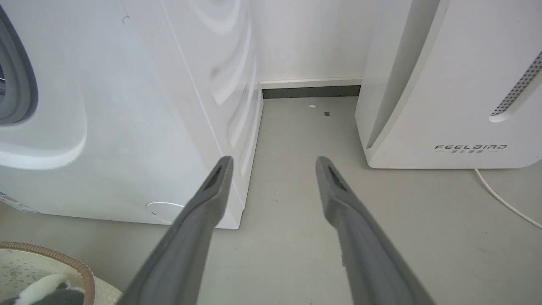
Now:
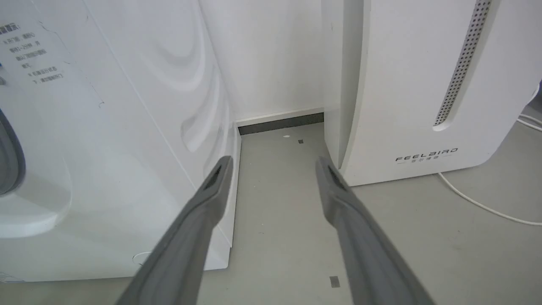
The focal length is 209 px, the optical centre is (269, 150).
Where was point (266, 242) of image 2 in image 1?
[280, 212]
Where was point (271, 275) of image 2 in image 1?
[281, 244]
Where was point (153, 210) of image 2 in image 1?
[173, 162]
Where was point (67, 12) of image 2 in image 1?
out of view
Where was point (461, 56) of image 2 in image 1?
out of view
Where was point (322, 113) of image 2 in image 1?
[358, 86]
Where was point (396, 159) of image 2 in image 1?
[436, 146]
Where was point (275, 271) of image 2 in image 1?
[285, 241]
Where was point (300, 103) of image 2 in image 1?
[334, 71]
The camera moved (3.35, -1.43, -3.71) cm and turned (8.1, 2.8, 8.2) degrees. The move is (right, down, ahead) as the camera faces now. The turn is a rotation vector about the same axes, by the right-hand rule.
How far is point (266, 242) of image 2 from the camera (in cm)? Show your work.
Match in image 1: (280, 212)
Lens distortion: small
With the camera's turn undone = (280, 212) rotated by (-8.1, -2.8, -8.2) degrees = (281, 244)
Parallax in x = 281 − 266 = 15 px
Pixels from centre = 281 − 269 = 12 px
Depth = (focal length × move right − pixels from centre × move ahead) / parallax = (209 × 3.35 − 12 × (-3.71)) / 15 = (700.15 − (-44.52)) / 15 = 744.67 / 15 = 49.6 cm
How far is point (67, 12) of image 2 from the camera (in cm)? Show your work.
Match in image 1: out of view, so can't triangulate
Depth ≈ 16.1 cm
